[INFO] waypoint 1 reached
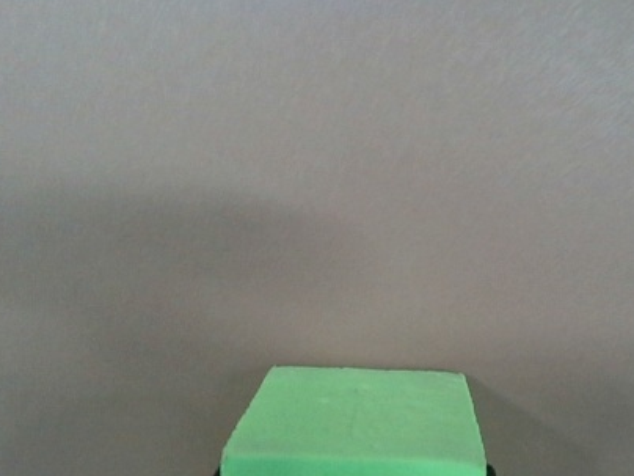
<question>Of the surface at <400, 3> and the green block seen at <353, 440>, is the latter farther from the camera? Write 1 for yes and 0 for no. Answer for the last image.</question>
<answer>0</answer>
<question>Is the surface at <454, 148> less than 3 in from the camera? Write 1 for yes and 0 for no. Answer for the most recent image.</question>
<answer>0</answer>
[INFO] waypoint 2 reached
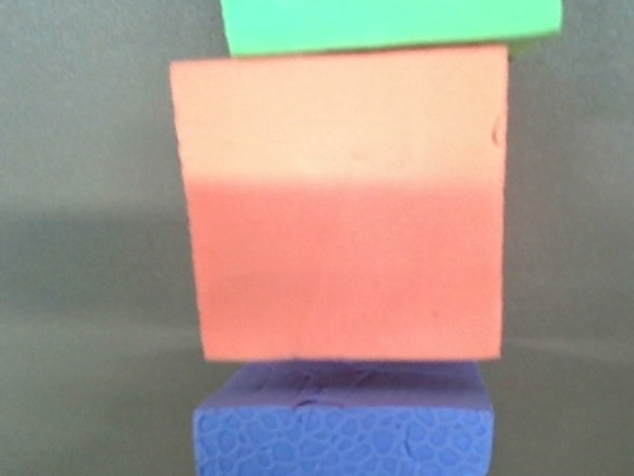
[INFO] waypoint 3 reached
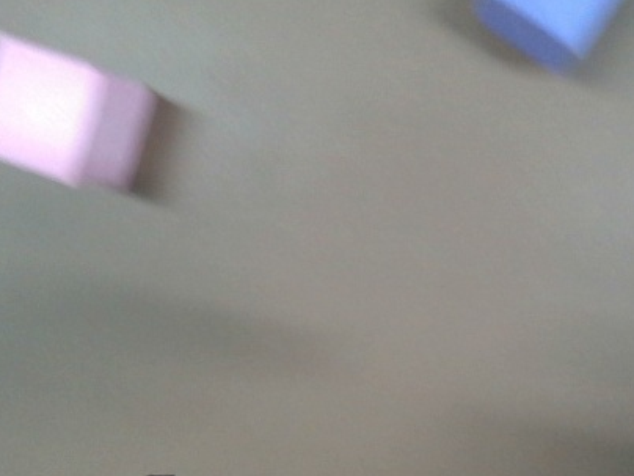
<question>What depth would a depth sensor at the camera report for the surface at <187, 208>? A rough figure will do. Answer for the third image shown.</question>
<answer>Maybe 16 in.</answer>
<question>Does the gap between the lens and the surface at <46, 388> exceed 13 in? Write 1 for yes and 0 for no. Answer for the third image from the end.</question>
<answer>0</answer>
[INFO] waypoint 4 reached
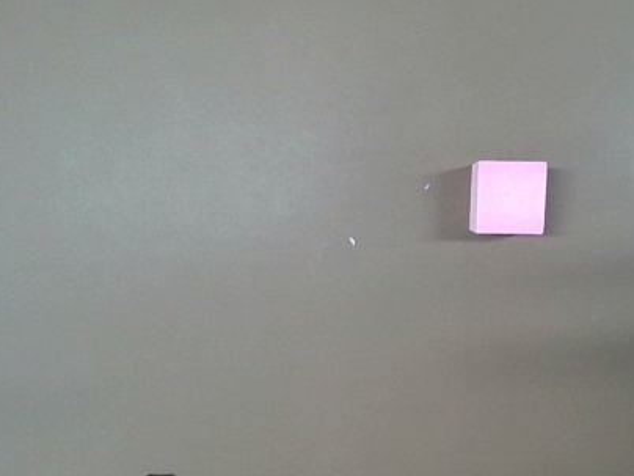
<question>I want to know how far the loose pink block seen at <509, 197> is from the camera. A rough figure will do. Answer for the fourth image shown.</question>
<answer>The depth is 20 in.</answer>
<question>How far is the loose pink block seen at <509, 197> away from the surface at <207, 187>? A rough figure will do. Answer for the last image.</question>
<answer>approx 11 in</answer>
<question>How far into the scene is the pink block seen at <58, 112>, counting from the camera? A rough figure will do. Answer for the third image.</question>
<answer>Looks like 14 in.</answer>
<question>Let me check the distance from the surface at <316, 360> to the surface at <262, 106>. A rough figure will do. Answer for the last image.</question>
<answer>10 in</answer>
